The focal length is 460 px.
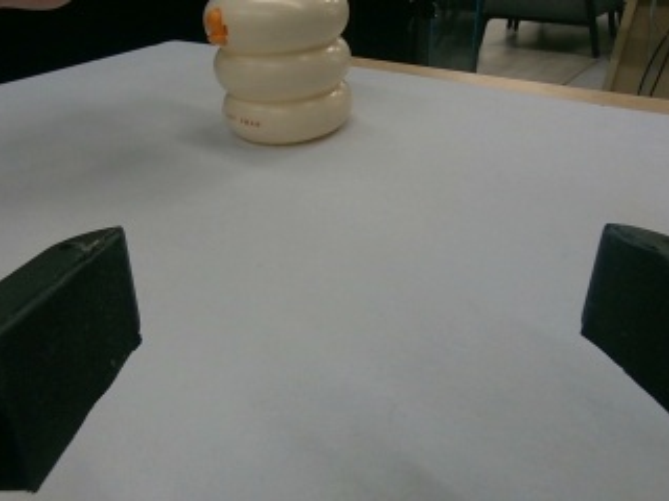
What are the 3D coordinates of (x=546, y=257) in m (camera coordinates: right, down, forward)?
(0.100, 0.003, 0.215)

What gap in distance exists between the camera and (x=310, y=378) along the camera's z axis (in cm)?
16.7

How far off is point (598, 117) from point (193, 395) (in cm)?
34.7

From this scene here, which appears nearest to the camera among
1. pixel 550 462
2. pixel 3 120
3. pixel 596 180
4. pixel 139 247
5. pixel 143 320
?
pixel 550 462

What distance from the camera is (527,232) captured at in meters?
0.23

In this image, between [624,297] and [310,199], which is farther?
[310,199]

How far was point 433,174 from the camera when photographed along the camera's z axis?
0.29 metres

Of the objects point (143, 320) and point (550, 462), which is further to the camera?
point (143, 320)

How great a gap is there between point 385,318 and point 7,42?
2.859ft

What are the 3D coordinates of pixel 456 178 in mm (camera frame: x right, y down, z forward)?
(76, -45, 283)

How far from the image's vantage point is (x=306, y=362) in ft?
0.57

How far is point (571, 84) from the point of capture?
2512mm

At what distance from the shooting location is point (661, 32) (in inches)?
47.82

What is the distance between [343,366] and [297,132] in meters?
0.21

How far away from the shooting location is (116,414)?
0.16m

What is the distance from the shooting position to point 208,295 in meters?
0.21

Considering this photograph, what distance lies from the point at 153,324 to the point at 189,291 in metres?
0.02

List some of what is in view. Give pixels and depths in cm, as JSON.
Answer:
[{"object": "cup", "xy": [285, 69], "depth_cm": 30.5}]
